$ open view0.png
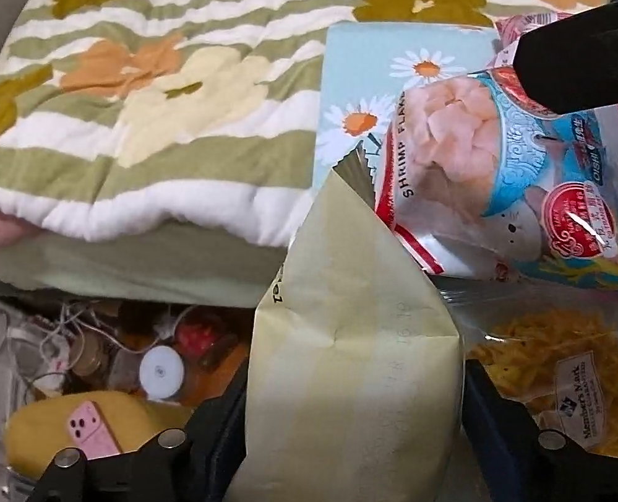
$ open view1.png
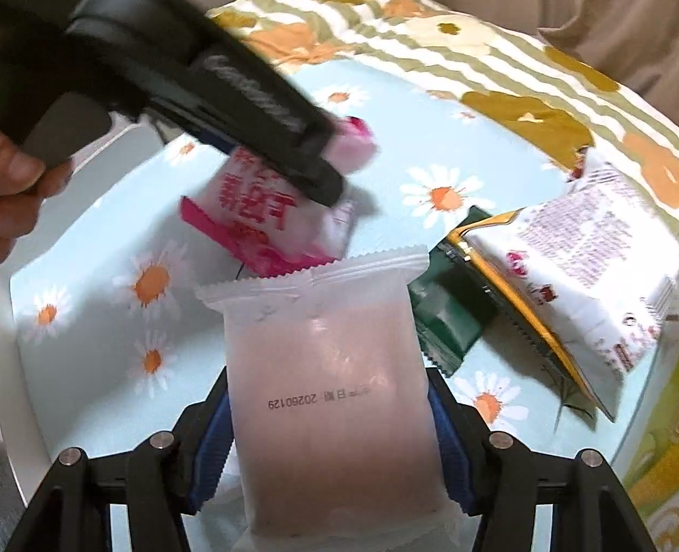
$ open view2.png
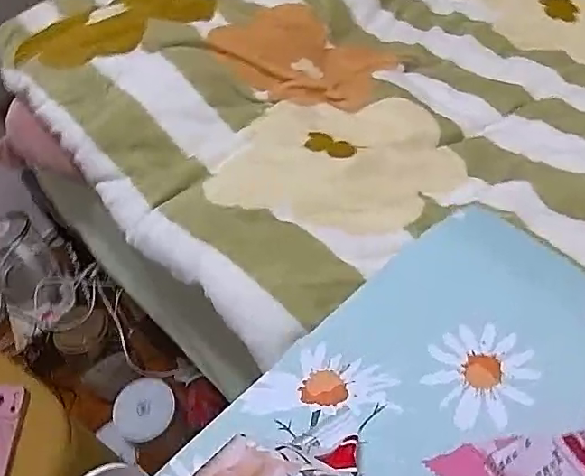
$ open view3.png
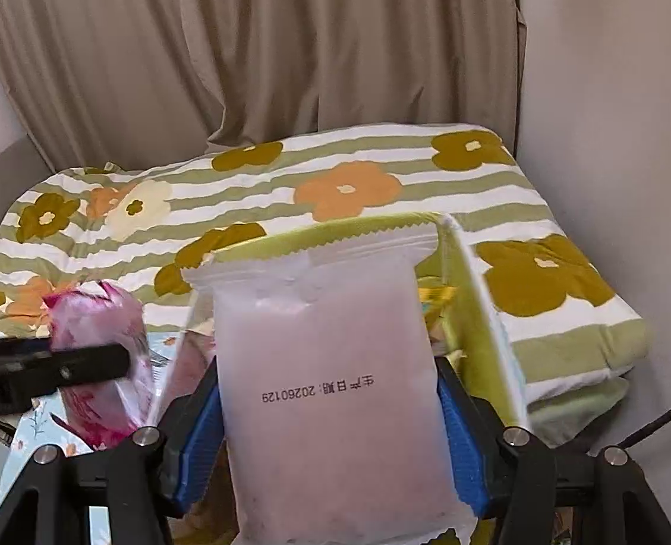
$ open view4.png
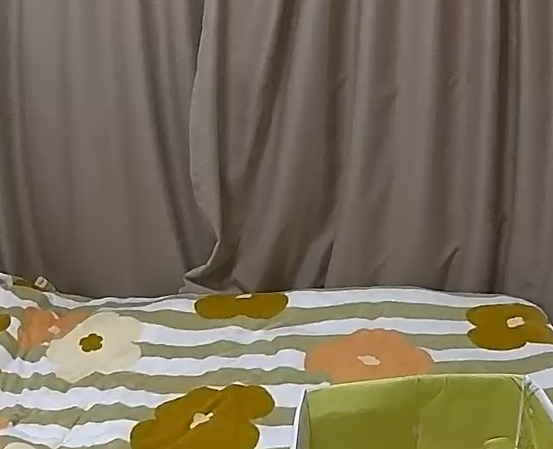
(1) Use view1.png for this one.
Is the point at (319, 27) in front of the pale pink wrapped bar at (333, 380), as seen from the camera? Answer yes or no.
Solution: no
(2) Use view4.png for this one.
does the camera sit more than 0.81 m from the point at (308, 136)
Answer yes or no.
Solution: yes
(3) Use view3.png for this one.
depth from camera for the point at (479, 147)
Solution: 0.989 m
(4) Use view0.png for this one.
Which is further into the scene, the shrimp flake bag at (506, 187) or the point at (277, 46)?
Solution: the point at (277, 46)
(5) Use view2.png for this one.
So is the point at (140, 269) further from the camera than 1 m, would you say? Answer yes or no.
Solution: no
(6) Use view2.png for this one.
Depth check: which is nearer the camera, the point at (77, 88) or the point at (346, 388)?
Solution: the point at (346, 388)
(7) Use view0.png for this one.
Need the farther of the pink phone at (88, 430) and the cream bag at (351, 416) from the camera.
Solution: the pink phone
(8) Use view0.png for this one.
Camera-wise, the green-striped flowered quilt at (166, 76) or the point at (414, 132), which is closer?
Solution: the point at (414, 132)
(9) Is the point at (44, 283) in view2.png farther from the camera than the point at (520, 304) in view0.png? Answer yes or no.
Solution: yes
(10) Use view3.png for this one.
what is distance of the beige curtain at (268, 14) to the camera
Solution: 1.005 m
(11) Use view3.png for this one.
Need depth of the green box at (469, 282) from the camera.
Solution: 0.287 m
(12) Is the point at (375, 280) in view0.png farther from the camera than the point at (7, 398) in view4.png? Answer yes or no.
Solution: no
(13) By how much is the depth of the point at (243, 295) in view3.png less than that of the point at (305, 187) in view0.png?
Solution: 0.326 m
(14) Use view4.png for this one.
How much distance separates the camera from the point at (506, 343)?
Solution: 1.088 m
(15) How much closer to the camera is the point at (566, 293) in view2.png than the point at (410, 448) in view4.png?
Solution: 0.246 m
